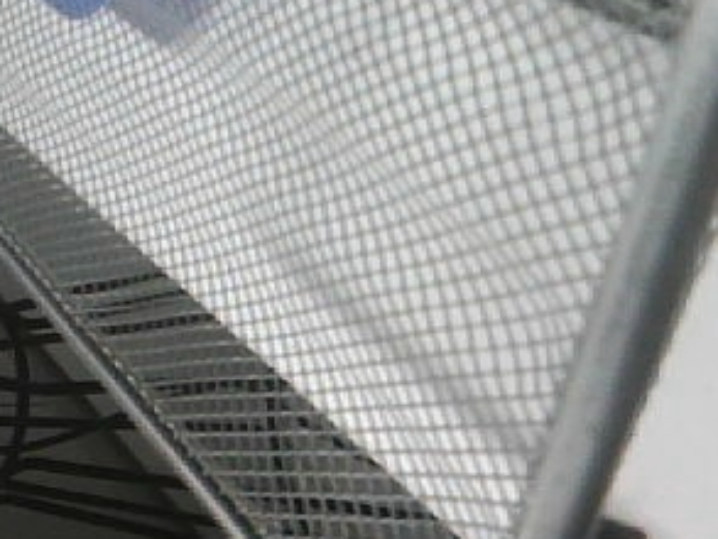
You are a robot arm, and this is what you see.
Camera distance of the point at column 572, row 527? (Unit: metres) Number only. 0.093
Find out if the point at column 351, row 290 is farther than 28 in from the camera No.
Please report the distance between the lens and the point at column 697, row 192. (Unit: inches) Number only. 3.2
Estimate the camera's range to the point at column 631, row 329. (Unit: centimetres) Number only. 8.5
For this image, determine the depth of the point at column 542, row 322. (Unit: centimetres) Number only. 26.0
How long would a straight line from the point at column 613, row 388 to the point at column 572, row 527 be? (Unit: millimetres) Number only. 14
